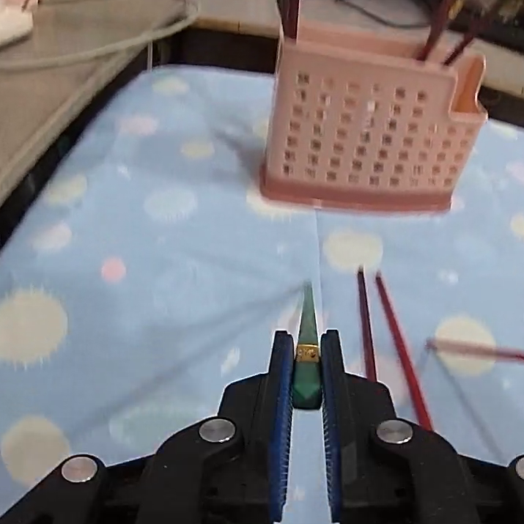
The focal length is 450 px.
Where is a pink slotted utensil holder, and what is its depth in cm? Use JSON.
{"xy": [376, 128], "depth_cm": 35.3}
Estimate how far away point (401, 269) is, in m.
0.361
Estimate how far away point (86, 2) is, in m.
0.561
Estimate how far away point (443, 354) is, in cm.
30.7
